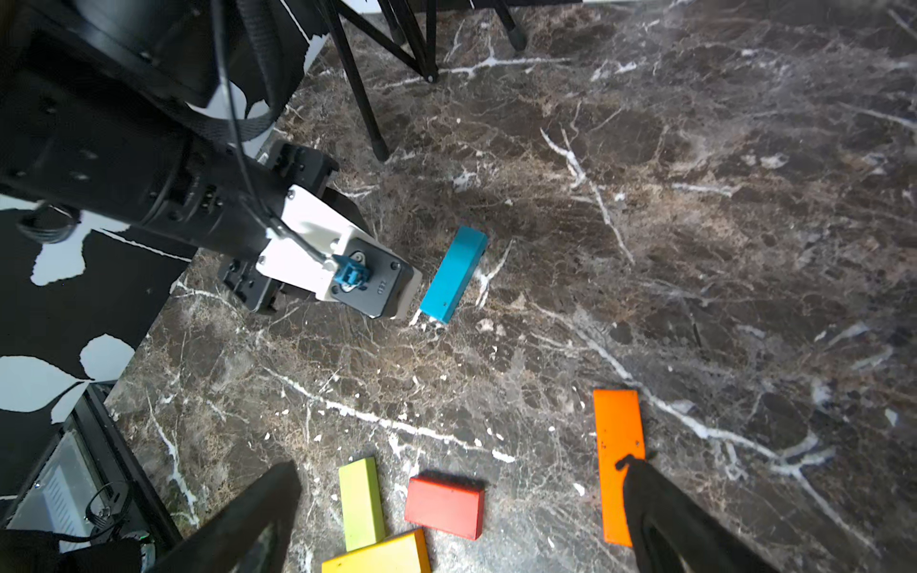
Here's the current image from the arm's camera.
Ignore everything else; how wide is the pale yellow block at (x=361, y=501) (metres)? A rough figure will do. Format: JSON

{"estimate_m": 0.03}

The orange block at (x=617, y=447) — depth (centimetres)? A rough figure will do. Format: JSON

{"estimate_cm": 22}

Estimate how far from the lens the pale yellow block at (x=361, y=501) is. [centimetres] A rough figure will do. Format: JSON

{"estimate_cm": 27}

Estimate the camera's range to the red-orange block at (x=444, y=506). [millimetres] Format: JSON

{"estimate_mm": 247}

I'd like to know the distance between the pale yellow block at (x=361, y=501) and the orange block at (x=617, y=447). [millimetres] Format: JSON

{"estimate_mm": 208}

